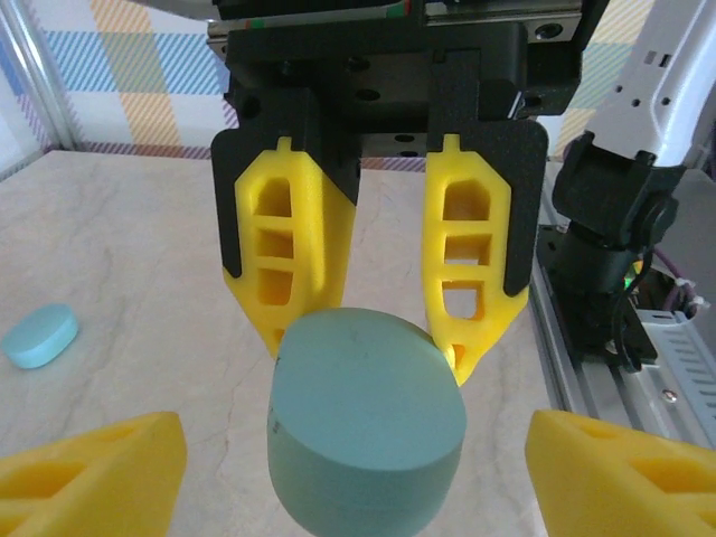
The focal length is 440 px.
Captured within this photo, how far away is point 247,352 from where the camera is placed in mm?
377

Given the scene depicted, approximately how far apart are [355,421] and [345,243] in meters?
0.073

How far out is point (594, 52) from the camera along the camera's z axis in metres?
0.589

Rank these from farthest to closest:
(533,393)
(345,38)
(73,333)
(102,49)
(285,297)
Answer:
1. (102,49)
2. (73,333)
3. (533,393)
4. (285,297)
5. (345,38)

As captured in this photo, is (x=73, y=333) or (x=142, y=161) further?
(x=142, y=161)

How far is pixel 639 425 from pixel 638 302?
15.2cm

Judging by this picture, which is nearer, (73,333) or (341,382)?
(341,382)

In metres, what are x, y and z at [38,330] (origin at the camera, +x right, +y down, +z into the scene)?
(-0.264, 0.051, 0.367)

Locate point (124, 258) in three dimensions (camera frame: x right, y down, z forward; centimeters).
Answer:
(-25.1, -1.2, 48.2)

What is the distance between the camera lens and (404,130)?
0.447 feet

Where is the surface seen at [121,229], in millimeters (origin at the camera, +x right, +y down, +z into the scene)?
(-278, -48, 527)

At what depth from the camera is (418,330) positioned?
0.110 meters

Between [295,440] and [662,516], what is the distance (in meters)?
0.052

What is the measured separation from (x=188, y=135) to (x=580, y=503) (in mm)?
790

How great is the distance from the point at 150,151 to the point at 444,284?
79.5 cm

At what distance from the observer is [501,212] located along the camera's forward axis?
9.8 cm

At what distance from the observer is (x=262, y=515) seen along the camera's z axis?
0.274 metres

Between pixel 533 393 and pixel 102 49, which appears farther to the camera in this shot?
pixel 102 49

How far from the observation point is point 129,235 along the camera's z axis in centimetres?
51.8

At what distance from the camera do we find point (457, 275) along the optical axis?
10.3cm

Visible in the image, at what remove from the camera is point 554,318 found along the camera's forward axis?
40.5cm

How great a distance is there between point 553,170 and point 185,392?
571 millimetres

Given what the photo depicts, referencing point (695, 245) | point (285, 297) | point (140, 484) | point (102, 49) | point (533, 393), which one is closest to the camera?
point (140, 484)
